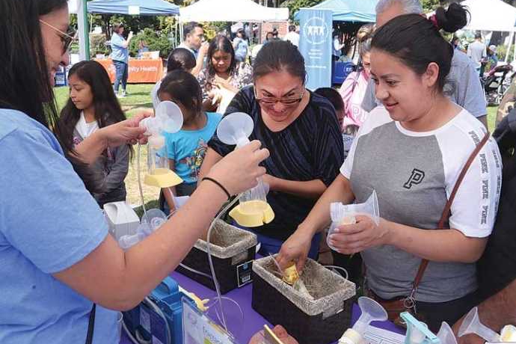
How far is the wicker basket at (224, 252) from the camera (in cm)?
171.9
